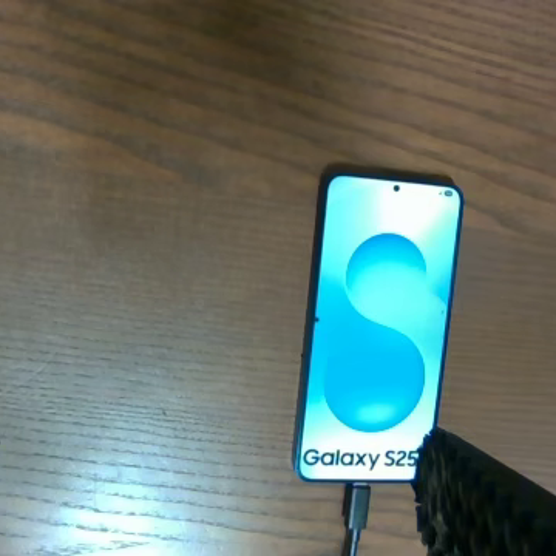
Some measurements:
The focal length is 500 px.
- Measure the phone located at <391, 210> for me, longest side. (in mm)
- Around 161 mm, longest side.
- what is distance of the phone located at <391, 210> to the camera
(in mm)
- I'd say 251 mm.
